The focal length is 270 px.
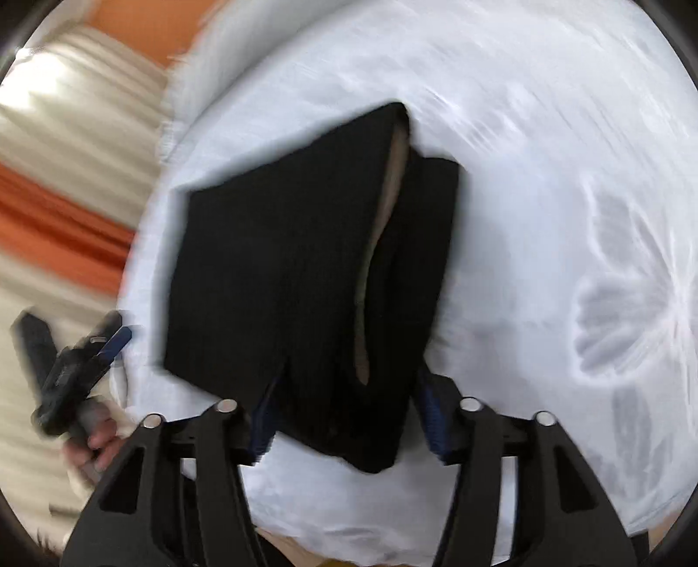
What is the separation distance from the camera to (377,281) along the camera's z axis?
0.118 m

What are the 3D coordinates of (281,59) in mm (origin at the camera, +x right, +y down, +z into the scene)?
(-187, -637, 547)

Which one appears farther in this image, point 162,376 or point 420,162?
point 162,376

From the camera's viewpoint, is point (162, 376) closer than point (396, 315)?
No

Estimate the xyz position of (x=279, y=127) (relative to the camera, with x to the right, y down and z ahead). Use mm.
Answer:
(-96, -220, 324)

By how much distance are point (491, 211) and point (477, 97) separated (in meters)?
0.115

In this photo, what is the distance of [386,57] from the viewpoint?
24.9 cm

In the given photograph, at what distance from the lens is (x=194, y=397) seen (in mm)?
242

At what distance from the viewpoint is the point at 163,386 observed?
29.9 centimetres

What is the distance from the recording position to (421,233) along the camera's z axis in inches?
5.02

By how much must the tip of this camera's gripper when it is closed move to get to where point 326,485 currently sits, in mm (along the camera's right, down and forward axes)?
(-14, 91, 5)

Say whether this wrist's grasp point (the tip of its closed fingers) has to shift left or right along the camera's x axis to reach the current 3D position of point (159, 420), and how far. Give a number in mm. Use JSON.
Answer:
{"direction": "left", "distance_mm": 60}

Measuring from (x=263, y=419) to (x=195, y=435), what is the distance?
0.078ft

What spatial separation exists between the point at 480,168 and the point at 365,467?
184mm

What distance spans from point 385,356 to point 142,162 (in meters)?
2.000

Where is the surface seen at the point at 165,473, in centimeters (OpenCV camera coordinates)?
(-4.9, 5.1, 4.5)

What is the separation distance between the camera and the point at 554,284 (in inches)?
4.00

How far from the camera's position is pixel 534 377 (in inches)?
3.76

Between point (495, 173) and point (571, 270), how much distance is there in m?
0.074

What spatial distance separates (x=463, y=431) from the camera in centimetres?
6.5

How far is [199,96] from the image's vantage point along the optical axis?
0.705 metres

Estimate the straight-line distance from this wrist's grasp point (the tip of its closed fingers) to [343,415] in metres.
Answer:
0.030

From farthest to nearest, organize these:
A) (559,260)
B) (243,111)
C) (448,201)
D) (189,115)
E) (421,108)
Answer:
(189,115) > (243,111) > (421,108) > (448,201) > (559,260)

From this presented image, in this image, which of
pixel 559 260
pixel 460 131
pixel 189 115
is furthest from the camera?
pixel 189 115

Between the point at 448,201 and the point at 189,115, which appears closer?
the point at 448,201

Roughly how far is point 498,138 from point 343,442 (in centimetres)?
20.4

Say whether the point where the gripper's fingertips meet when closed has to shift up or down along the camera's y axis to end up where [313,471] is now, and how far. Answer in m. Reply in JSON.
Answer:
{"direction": "down", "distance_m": 0.086}
